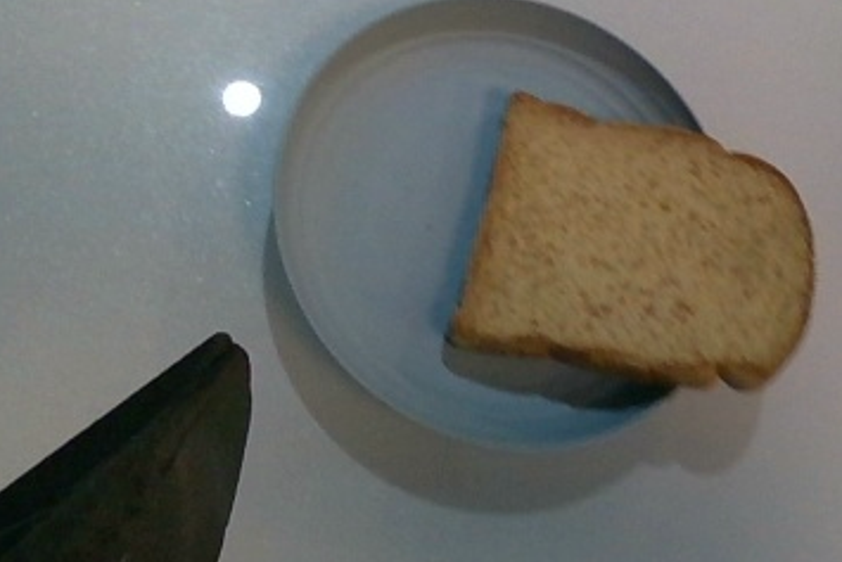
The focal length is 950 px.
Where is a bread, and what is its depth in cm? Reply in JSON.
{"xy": [639, 252], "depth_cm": 38.8}
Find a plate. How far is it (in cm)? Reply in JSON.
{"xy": [387, 162], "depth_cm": 39.9}
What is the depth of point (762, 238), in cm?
40.1
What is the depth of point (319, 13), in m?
0.423
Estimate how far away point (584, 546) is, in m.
0.362
